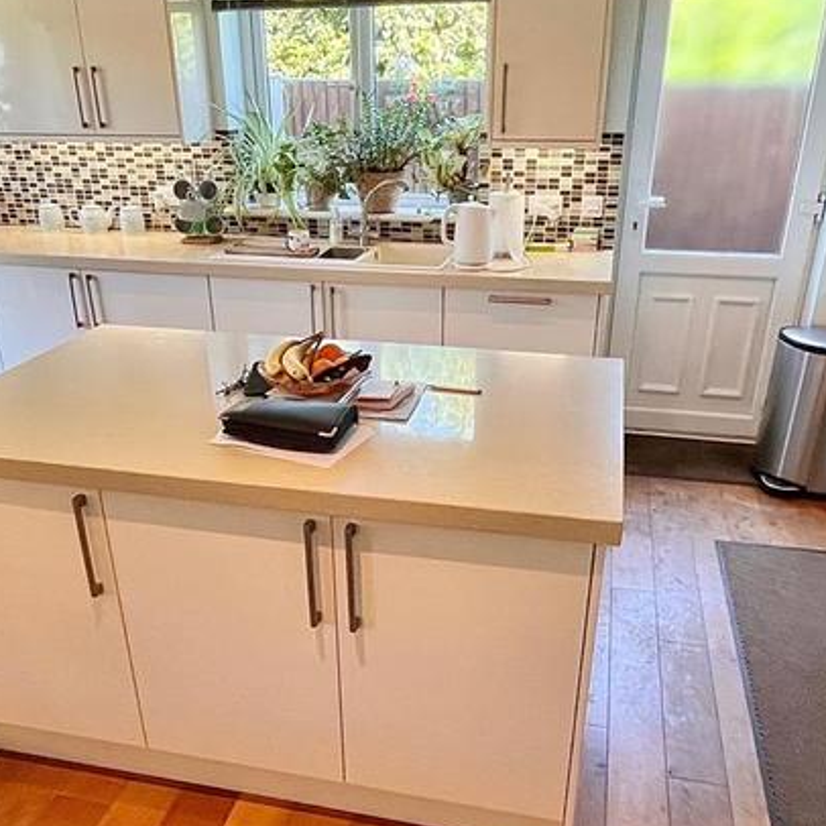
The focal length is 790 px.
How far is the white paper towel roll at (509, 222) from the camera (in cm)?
310.4
